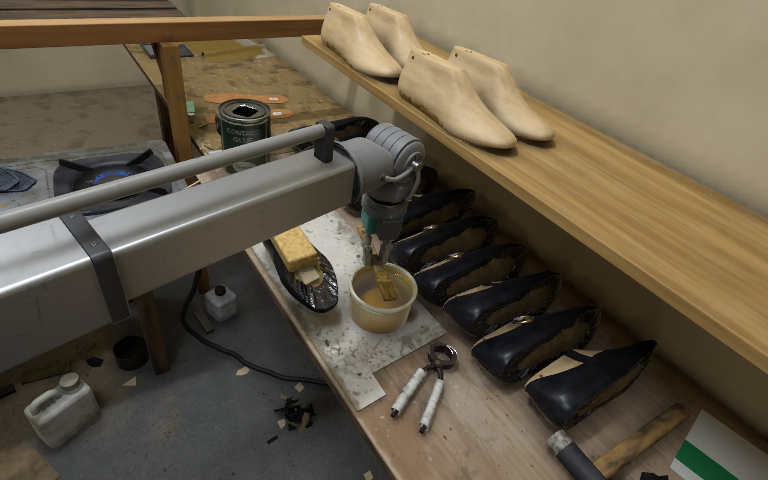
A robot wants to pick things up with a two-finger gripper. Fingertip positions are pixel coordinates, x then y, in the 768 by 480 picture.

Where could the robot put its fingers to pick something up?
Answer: [[406, 374], [447, 397]]

